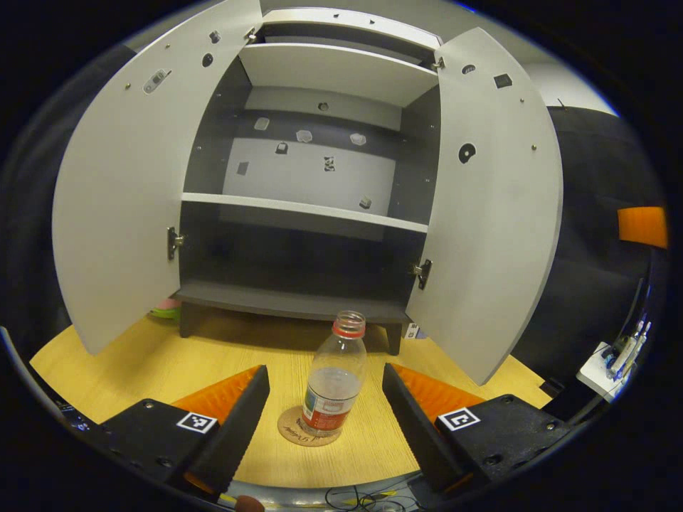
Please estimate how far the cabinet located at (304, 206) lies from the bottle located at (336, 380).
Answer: 0.294 metres.
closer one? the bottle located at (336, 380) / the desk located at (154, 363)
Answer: The bottle.
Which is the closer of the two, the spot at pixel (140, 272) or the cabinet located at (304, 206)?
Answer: The spot at pixel (140, 272).
